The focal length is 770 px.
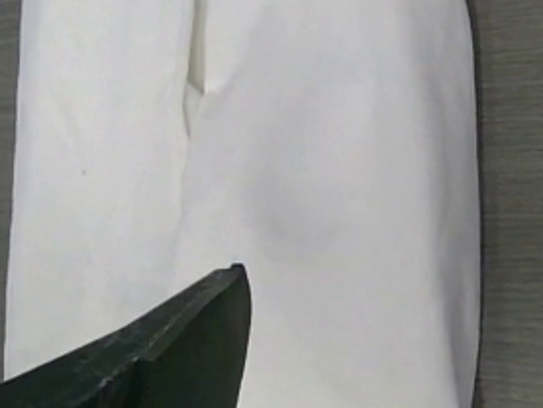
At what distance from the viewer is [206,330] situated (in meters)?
0.127

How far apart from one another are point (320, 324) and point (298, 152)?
0.071m

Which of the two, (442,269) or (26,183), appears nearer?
(442,269)

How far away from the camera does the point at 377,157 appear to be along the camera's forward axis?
0.982 feet

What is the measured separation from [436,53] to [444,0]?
0.067 ft

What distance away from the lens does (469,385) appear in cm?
28.3

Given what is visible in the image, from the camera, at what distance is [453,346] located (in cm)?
28.4

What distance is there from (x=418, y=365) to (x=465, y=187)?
0.233ft

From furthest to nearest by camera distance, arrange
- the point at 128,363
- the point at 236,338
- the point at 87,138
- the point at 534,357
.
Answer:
the point at 87,138 > the point at 534,357 > the point at 236,338 > the point at 128,363

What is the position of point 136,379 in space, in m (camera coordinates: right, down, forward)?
(-0.016, 0.021, 0.098)

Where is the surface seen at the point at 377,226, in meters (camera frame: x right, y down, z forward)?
(0.042, 0.009, 0.300)

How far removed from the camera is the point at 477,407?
0.288 meters

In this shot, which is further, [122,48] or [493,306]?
[122,48]

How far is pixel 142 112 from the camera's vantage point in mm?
359

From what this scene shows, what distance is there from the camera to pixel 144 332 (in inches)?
4.49

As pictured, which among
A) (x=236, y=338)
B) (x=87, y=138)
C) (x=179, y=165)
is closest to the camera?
(x=236, y=338)

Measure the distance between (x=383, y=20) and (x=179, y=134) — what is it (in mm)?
105

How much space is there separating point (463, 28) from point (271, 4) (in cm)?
8.6

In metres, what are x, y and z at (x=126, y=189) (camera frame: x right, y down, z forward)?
(-0.064, -0.007, 0.367)

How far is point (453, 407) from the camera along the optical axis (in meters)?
0.281

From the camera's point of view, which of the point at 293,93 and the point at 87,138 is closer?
the point at 293,93

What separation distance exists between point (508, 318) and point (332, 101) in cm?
11.1

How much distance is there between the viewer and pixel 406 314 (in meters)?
0.292
